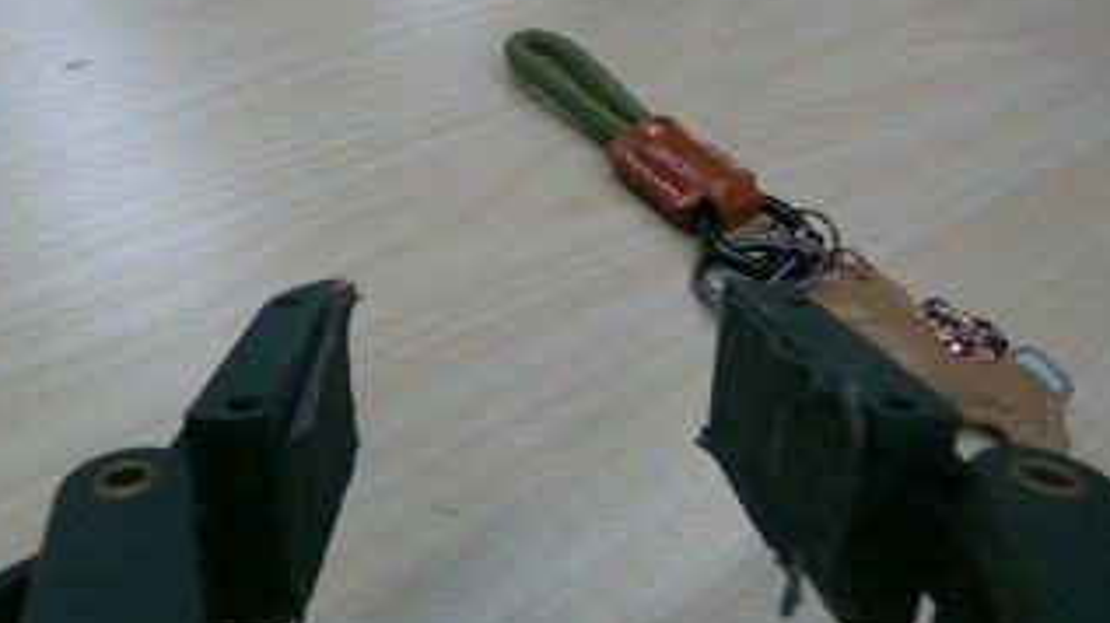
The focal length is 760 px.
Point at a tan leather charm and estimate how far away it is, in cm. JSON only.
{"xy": [1006, 393], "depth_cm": 14.5}
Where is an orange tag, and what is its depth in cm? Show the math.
Pixel: (688, 176)
Edge pixels: (619, 134), (748, 220)
Apparent size = √((748 − 619)² + (220 − 134)²) = 155 px
True size ≈ 4.1 cm
Depth = focal length × true size ÷ apparent size = 760 × 4.1 ÷ 155 = 20.1 cm
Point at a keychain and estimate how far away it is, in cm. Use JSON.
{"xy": [768, 239], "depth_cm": 17.7}
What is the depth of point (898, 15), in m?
0.280
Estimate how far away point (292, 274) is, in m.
0.178
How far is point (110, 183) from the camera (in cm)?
20.3
